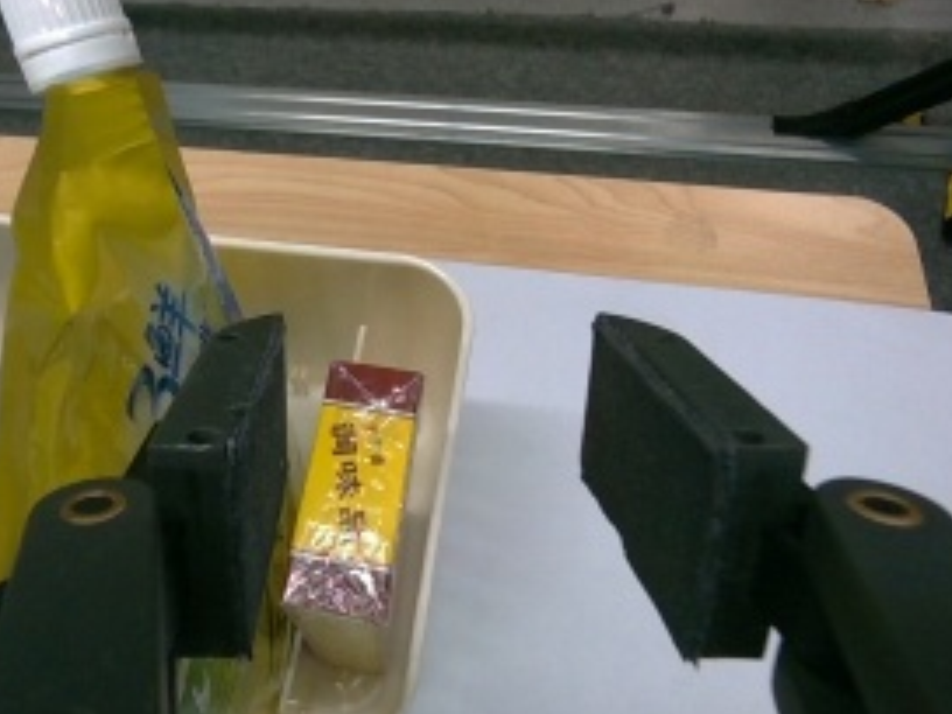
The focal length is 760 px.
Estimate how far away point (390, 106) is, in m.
1.212
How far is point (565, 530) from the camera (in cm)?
28.3
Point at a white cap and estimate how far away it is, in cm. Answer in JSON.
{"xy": [68, 19], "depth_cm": 12.9}
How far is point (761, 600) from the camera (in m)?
0.072
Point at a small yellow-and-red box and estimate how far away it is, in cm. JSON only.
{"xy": [355, 491], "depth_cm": 17.0}
